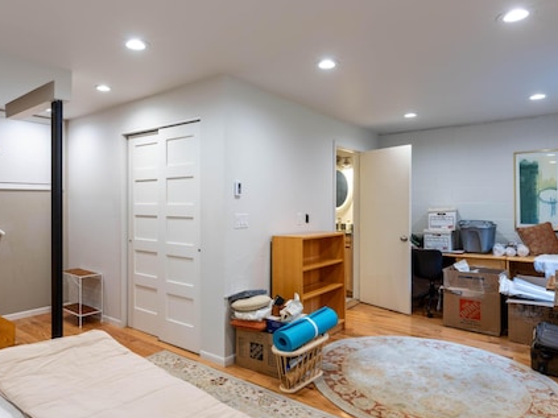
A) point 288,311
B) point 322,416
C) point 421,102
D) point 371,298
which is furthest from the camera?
point 371,298

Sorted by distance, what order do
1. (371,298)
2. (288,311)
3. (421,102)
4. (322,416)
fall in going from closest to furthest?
1. (322,416)
2. (288,311)
3. (421,102)
4. (371,298)

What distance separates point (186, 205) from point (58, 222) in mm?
1049

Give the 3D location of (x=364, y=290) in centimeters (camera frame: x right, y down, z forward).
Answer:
(114, 110, 511)

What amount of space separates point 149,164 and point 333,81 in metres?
1.99

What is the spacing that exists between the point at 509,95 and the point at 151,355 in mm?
4197

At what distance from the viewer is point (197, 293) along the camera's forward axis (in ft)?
10.9

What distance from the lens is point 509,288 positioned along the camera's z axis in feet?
12.8

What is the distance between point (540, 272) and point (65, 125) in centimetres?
581

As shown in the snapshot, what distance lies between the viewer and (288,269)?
3.48 meters

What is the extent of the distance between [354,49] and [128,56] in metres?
1.63

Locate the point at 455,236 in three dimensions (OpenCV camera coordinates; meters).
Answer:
(2.22, 0.35, 4.87)

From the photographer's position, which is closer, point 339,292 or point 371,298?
point 339,292

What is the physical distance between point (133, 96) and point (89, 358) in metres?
2.87

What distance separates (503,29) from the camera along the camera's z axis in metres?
2.38

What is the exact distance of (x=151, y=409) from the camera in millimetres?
1185

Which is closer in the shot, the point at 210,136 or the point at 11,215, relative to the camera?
the point at 210,136

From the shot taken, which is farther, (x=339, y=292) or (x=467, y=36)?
(x=339, y=292)

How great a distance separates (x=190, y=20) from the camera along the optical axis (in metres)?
2.20

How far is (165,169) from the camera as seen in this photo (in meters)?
3.60

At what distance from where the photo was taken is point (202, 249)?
3242 millimetres

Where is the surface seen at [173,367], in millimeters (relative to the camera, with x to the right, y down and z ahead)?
(-870, 1292, 3026)

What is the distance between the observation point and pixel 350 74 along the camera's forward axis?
3.15m
